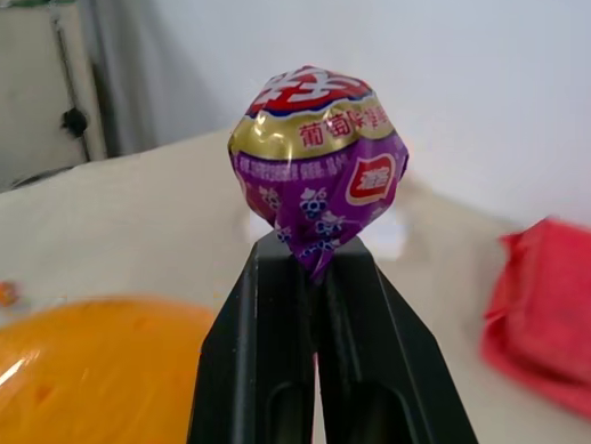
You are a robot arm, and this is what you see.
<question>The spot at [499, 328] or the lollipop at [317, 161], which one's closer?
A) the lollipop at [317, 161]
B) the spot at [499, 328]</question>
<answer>A)</answer>
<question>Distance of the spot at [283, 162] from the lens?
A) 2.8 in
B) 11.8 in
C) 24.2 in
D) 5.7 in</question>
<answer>A)</answer>
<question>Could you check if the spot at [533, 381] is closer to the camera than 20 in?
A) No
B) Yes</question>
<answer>B)</answer>
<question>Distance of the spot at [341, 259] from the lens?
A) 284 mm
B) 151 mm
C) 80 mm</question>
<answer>C)</answer>
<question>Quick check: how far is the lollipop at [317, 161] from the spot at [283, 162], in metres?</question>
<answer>0.005 m</answer>
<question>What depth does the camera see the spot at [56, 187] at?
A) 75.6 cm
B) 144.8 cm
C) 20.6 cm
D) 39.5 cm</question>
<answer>A)</answer>
